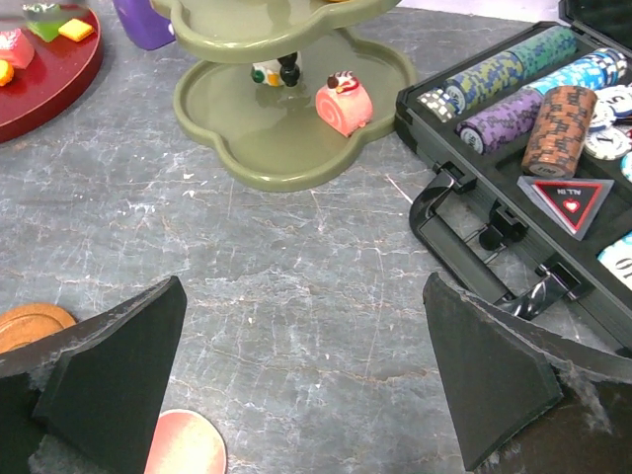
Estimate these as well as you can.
The point at (314, 294) appears at a camera distance of 37.1cm.
The distance from the camera to the point at (514, 305) is 32.3cm.
From the lens, the point at (407, 119) is about 41.5cm away.
The camera sees the point at (420, 429) at a depth of 30.9cm.
The camera sees the point at (58, 385) at a depth of 7.3cm.
Depth-wise, of the point at (7, 367) and the point at (143, 117), the nearer is the point at (7, 367).
The point at (58, 385) and the point at (420, 429) are 28.8cm apart.
